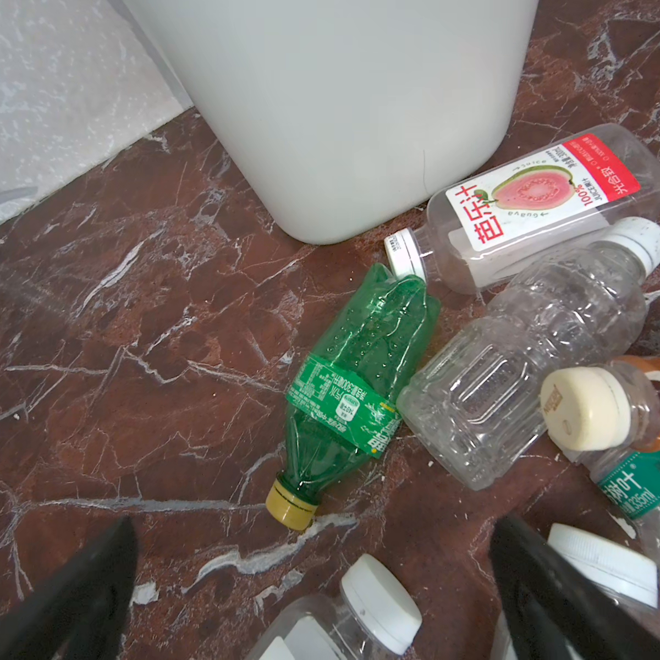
Along the line the hand is pointing, how far ahead of the fingertips does the white-capped bottle near 362,624 lie in cm?
=> ~3.5 cm
What distance along the pointing axis separates the jaws from the guava-labelled bottle near 534,207 in cm?
=> ~16.3 cm
in the cam frame, jaws up or down toward the guava-labelled bottle near 534,207
=> Up
Fingertips: closer than 7.4 cm to the crushed green bottle near 362,363? Write 1 for yes and 0 for no.
=> 0
